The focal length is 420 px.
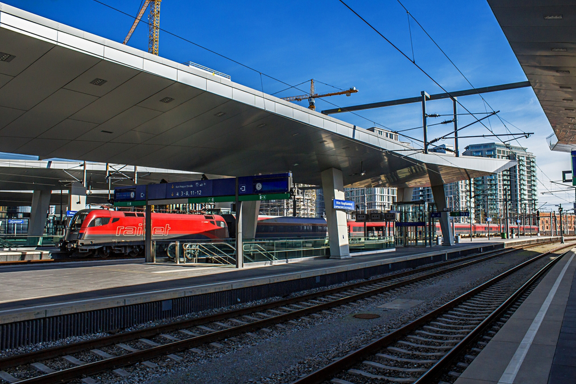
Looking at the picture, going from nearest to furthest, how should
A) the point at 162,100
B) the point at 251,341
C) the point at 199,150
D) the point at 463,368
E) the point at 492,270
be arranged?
the point at 463,368, the point at 251,341, the point at 162,100, the point at 199,150, the point at 492,270

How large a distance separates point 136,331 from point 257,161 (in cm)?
1412

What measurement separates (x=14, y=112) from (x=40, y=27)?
4.62 meters

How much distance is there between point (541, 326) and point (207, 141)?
12.6 metres

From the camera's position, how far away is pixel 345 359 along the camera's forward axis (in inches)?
251

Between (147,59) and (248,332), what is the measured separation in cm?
688

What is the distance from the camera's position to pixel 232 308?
11.6 metres

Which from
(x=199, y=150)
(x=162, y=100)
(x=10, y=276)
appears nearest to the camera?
(x=162, y=100)

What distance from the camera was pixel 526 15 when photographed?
25.1 feet

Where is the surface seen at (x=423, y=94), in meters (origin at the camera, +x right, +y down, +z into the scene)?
(6.48, -4.67, 19.78)

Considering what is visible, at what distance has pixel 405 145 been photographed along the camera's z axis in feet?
75.6

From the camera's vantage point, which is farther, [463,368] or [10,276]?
[10,276]

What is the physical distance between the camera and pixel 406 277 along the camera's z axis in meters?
18.7

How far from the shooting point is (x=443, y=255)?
3019 centimetres

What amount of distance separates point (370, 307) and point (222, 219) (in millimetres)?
26180

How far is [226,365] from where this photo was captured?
669 cm

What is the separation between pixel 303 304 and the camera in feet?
39.4

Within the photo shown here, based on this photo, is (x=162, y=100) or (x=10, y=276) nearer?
(x=162, y=100)

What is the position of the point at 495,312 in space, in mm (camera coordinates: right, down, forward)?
(5035, 2918, 10089)

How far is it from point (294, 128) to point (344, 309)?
7290mm

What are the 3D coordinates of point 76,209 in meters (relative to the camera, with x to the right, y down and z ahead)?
(-20.16, 1.65, 39.52)

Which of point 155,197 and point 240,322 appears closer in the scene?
point 240,322

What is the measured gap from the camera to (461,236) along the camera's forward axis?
7854 cm
